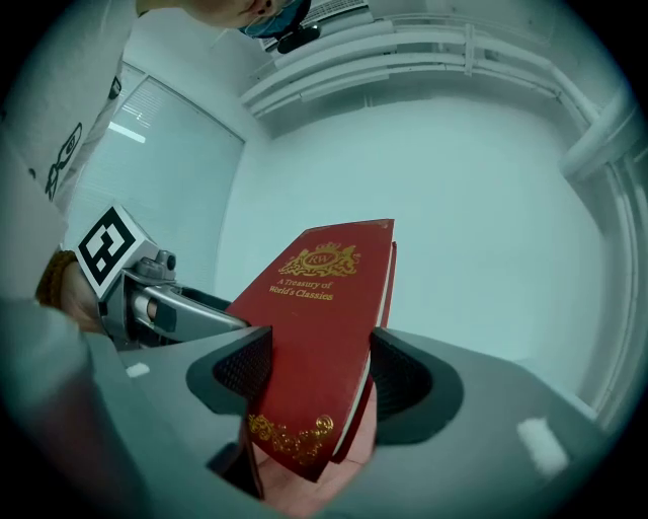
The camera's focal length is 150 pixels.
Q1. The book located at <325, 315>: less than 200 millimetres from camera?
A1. Yep.

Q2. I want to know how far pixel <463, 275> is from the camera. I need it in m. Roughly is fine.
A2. 0.69 metres.

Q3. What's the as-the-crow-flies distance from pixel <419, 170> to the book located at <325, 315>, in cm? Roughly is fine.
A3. 116 centimetres.

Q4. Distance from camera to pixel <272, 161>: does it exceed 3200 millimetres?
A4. Nope.

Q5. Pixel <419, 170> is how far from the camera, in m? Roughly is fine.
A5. 0.85 metres.

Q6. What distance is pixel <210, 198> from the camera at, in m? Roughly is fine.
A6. 1.06 metres.

